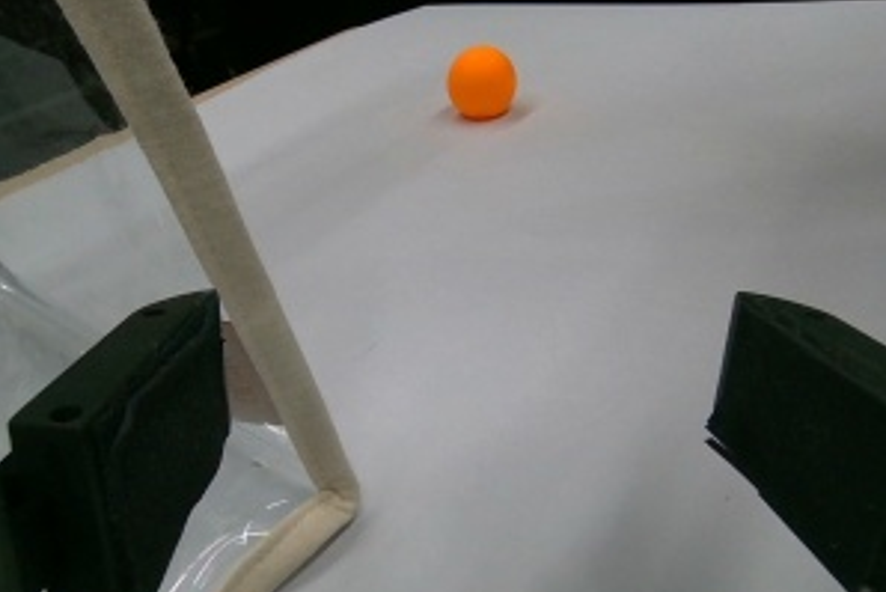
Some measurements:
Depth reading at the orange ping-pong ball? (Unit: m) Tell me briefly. The camera is 0.359 meters from the orange ping-pong ball.
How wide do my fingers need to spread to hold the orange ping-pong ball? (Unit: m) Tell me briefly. Probably around 0.039 meters.
